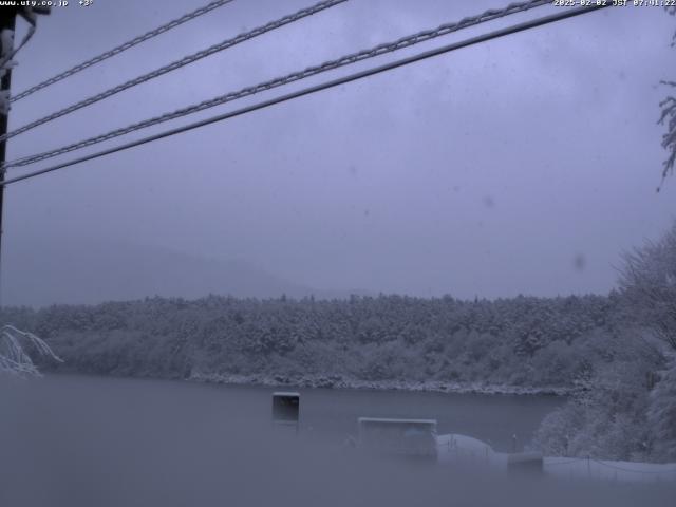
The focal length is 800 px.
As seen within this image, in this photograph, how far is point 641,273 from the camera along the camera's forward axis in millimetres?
20969

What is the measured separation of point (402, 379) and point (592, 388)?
58.4 feet

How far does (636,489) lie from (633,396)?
51.2 ft

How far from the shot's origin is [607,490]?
725 centimetres

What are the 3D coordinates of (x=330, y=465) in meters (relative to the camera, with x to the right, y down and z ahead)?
(-0.07, 1.84, 6.95)

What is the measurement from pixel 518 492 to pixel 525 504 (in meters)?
0.14

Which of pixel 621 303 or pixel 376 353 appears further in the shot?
pixel 376 353

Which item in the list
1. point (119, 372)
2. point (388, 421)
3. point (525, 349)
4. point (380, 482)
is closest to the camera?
point (380, 482)

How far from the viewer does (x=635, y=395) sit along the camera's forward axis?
21938mm

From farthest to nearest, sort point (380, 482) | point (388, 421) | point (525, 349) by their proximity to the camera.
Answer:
point (525, 349) → point (388, 421) → point (380, 482)

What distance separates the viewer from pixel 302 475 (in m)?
6.92

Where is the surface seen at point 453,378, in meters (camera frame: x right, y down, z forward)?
(6.07, 6.57, 41.84)

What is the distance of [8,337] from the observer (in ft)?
39.9

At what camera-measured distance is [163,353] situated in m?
22.0

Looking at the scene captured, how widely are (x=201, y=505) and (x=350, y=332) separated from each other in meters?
34.8

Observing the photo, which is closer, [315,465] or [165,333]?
[315,465]

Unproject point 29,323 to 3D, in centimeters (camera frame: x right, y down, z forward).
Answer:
(-587, 134, 1516)

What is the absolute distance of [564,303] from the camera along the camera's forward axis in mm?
39062

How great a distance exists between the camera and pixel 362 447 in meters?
7.70

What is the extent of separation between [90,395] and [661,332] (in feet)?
50.8

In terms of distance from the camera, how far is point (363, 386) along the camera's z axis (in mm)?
40469

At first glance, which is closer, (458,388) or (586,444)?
(586,444)

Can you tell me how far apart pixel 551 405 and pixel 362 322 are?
41.9 ft
